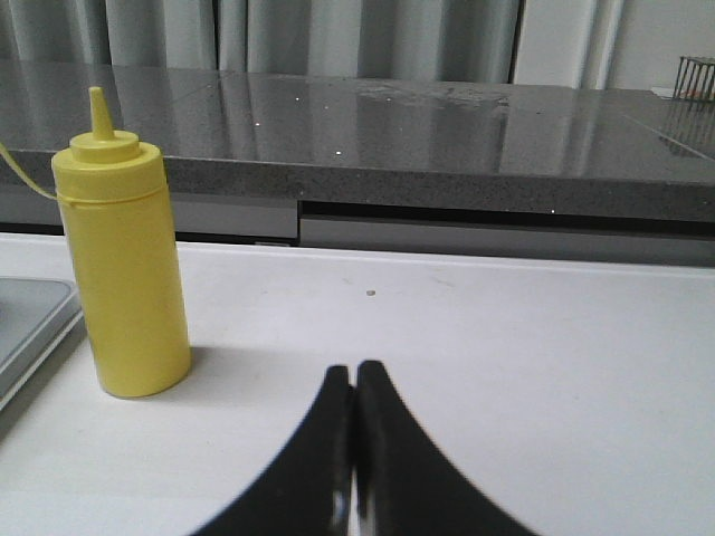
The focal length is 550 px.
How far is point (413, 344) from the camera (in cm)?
44.5
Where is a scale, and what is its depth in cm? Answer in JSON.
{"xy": [40, 309], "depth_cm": 40.5}
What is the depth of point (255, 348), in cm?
43.3
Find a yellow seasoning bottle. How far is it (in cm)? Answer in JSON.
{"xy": [110, 178], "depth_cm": 30.6}
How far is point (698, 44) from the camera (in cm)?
106.1
